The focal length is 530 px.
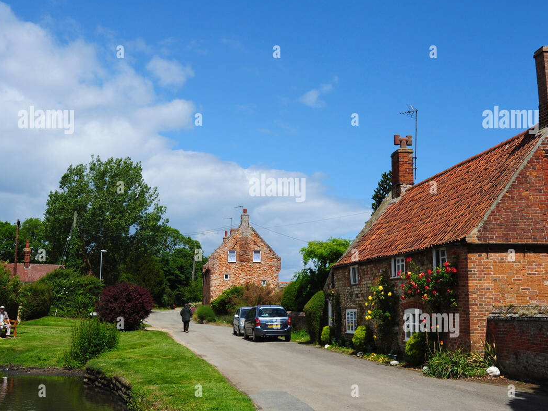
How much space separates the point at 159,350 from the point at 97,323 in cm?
330

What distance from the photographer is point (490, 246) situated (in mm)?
15197

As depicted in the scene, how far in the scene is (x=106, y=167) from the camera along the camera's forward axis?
59680 millimetres

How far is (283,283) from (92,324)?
39022mm

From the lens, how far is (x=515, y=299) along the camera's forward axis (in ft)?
49.2

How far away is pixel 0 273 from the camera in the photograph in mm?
28706

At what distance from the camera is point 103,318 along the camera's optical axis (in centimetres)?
3084

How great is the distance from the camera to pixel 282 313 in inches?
1096

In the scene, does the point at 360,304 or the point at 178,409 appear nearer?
the point at 178,409

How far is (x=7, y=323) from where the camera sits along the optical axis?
1069 inches

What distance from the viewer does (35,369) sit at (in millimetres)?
21353

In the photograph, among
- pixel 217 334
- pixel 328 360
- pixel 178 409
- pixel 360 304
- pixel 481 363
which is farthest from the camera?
pixel 217 334

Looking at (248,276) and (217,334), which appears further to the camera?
(248,276)

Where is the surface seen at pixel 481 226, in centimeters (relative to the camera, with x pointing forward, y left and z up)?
(1533, -600, -61)

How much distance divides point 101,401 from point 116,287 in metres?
17.1

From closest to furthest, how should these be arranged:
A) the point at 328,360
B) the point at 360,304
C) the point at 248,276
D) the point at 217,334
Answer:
the point at 328,360 → the point at 360,304 → the point at 217,334 → the point at 248,276

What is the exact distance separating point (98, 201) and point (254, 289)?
23.7 meters

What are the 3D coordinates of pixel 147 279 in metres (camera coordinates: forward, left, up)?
(65.43, 15.60, -9.16)

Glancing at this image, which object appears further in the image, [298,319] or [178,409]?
[298,319]

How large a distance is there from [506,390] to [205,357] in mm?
10998

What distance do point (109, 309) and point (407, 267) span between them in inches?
748

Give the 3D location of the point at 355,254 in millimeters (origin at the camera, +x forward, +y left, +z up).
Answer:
(23904, -3665, -2224)

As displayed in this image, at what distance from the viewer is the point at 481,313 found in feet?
48.5
